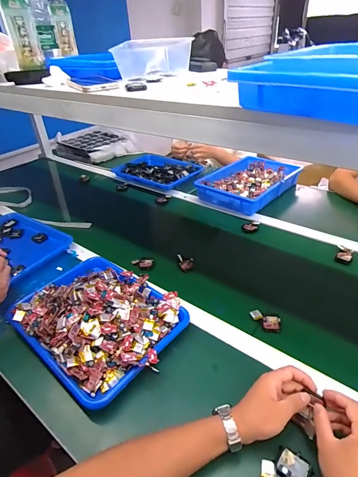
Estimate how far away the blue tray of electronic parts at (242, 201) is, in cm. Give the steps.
Endpoints: (210, 204), (295, 165)
Actual size: about 34.9 cm
Apparent size = sqrt((295 - 210)^2 + (204 - 165)^2) = 94 px
Focal length: about 300 px
Depth = focal length * actual size / apparent size = 300 * 34.9 / 94 = 111.4 cm
